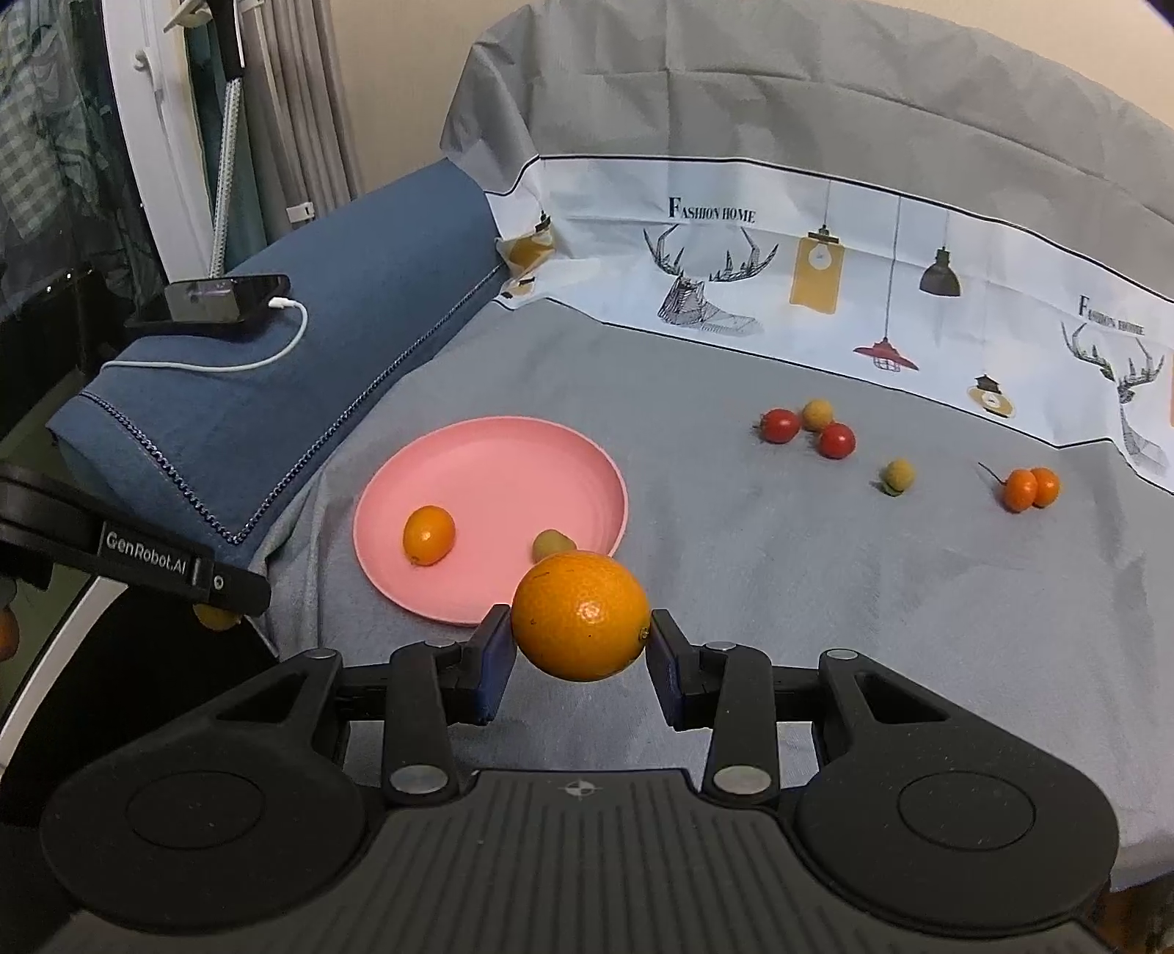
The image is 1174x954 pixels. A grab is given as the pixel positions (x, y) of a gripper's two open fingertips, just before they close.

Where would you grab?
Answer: [[805, 429], [868, 461]]

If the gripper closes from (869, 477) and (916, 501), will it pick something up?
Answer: No

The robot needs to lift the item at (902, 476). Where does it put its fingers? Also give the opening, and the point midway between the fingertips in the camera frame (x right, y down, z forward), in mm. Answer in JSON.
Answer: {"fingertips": [[874, 466], [921, 490]], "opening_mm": 48, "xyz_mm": [269, -11, 416]}

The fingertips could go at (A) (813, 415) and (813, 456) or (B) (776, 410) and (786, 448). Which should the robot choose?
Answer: B

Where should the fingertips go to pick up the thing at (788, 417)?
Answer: [[753, 416], [806, 437]]

